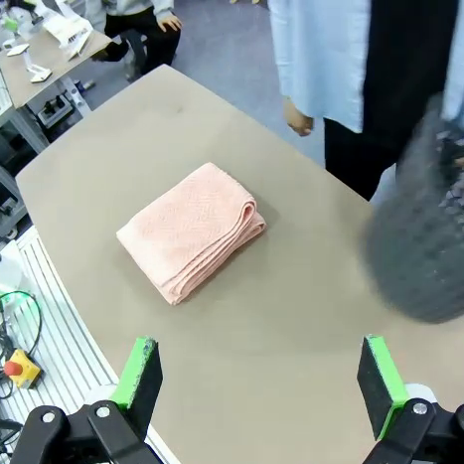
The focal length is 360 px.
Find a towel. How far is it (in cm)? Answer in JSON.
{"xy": [180, 238], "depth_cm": 67.2}
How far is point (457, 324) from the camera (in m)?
0.561
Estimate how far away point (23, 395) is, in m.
0.768
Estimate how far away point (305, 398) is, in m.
0.551
